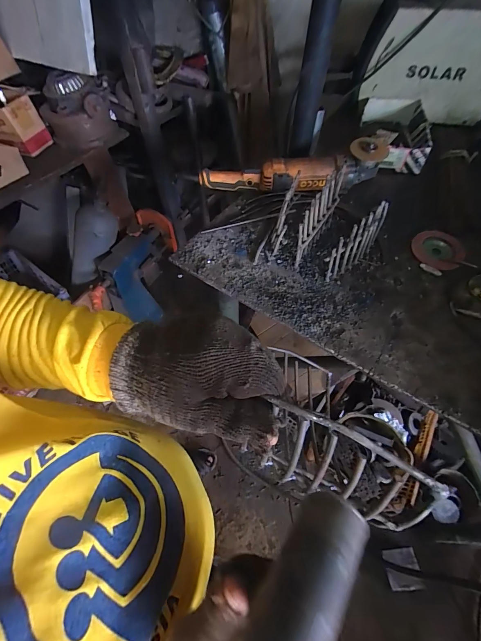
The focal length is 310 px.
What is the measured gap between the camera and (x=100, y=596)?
188mm

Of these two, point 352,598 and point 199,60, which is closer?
point 352,598

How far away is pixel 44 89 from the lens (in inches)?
38.59

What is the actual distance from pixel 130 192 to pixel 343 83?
113.2cm

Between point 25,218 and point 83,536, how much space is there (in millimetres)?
1765

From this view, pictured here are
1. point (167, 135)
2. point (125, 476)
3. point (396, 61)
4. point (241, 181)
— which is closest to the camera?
point (125, 476)

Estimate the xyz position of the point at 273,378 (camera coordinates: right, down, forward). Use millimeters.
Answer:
(22, 39, 206)

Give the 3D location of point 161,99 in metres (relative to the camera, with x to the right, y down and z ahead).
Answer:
(-0.294, -0.827, 1.140)

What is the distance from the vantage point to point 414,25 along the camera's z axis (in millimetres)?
657

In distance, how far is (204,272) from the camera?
539 mm

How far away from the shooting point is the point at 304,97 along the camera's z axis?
623 millimetres

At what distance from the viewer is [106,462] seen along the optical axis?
0.800ft

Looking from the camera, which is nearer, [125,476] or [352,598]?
[125,476]

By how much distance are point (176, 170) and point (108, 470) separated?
156.4 centimetres

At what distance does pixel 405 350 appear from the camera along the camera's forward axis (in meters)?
0.460

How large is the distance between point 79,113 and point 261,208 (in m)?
0.756

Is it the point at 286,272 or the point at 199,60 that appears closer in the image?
the point at 286,272

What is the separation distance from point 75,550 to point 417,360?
0.454m

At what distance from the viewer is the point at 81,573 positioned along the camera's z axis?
0.185m

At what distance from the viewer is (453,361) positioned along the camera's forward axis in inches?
17.60

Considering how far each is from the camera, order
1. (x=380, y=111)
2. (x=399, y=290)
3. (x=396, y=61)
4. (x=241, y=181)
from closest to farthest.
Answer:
1. (x=399, y=290)
2. (x=241, y=181)
3. (x=396, y=61)
4. (x=380, y=111)

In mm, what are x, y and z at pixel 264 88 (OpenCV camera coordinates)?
(80, -761, 1004)

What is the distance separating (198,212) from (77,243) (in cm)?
63.9
